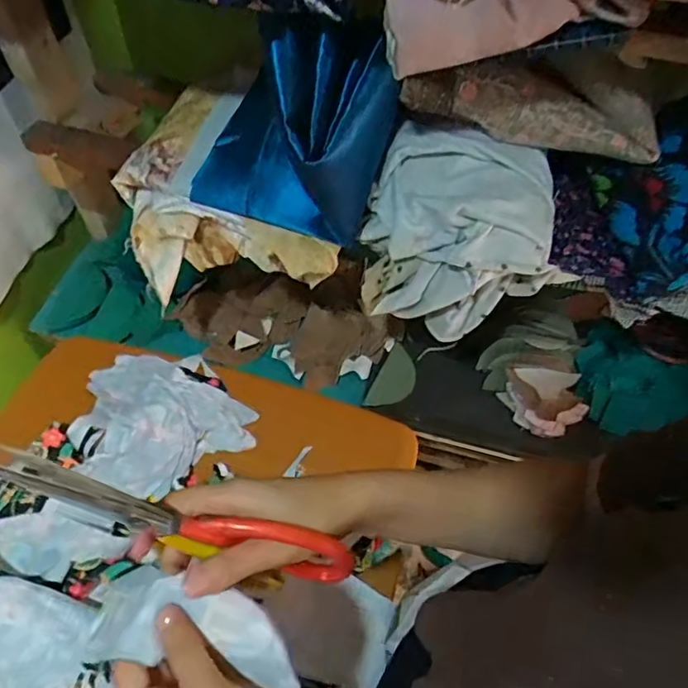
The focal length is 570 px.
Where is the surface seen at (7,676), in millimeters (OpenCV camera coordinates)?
(-294, 290, 494)

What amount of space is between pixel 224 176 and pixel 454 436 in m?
0.438

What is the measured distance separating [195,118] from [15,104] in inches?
13.92

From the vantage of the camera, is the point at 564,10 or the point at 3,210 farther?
the point at 3,210

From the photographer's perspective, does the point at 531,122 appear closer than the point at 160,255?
Yes

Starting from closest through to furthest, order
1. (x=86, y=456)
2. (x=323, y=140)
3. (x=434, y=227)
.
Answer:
(x=323, y=140)
(x=434, y=227)
(x=86, y=456)

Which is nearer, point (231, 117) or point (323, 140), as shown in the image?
point (323, 140)

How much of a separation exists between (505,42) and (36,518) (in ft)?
1.947

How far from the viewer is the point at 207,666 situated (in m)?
0.297

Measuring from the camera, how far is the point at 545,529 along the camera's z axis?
377mm

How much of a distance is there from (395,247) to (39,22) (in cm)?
50.5

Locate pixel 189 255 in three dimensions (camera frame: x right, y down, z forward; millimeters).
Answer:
(-174, -100, 640)

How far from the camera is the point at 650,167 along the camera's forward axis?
557 millimetres

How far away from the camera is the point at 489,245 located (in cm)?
53.3

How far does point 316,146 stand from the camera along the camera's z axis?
484mm

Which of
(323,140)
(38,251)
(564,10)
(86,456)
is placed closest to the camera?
(564,10)

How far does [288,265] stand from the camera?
0.594 m

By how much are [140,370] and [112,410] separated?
0.066 meters

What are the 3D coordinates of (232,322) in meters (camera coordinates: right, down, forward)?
(-0.163, -0.031, 0.833)

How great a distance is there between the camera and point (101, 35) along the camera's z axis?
0.891 m

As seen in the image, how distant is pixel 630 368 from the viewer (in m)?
0.778

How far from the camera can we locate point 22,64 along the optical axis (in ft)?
2.247

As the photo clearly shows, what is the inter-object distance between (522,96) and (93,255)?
2.304ft
